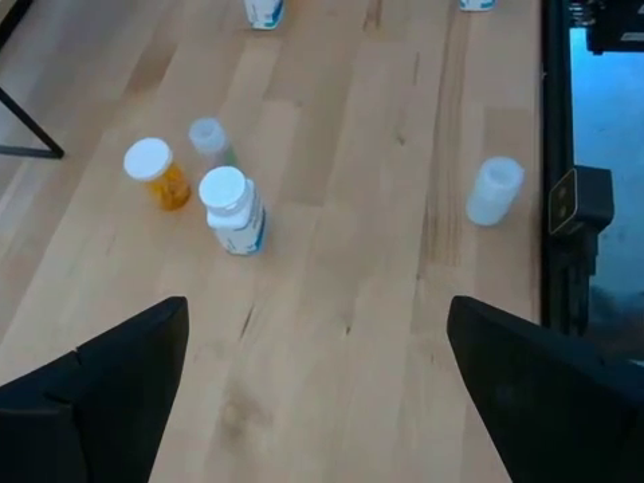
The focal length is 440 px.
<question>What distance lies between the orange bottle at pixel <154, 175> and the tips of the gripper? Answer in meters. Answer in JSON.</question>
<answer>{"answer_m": 0.325}</answer>
